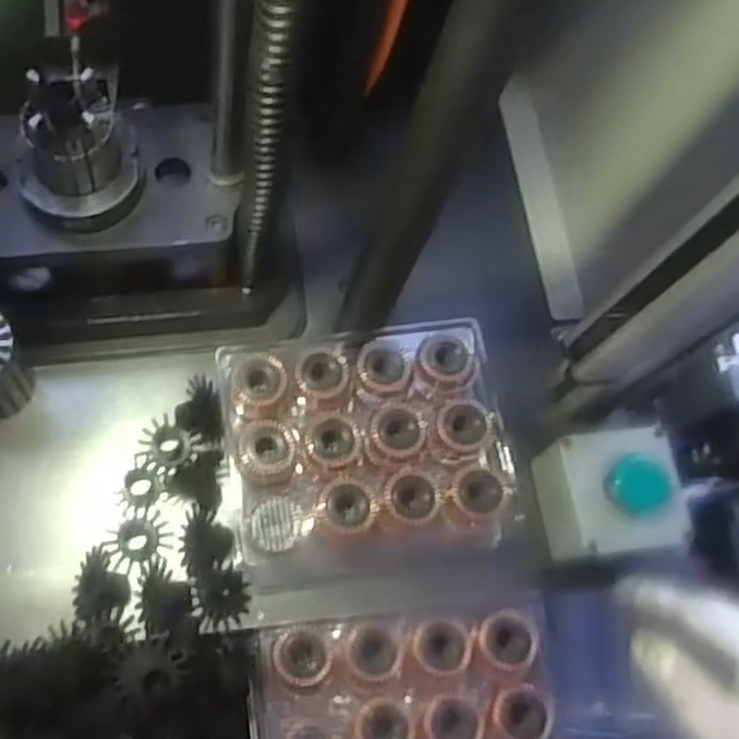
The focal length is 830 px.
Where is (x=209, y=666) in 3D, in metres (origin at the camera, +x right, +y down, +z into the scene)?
(-0.106, 0.194, 0.521)

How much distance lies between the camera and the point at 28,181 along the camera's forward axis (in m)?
0.492

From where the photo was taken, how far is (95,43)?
2.027ft

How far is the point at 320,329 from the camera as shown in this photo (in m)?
0.659

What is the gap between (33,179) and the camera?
0.494m

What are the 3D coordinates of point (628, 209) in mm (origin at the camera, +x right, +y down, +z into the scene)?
(174, -110, 613)

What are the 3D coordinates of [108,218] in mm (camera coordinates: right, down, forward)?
(-167, -95, 506)

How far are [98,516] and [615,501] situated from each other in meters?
0.350

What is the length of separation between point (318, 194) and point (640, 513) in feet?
1.121

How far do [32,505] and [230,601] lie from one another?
6.16 inches

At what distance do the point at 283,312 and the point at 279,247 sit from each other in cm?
5.0

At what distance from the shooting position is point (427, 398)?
60.5cm

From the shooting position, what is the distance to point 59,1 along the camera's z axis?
0.601 metres

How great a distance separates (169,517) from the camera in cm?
57.8

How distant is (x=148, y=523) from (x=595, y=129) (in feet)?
1.433

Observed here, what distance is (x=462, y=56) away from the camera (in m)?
0.354

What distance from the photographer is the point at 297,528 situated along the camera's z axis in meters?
0.549

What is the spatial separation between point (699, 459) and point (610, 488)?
0.454 ft
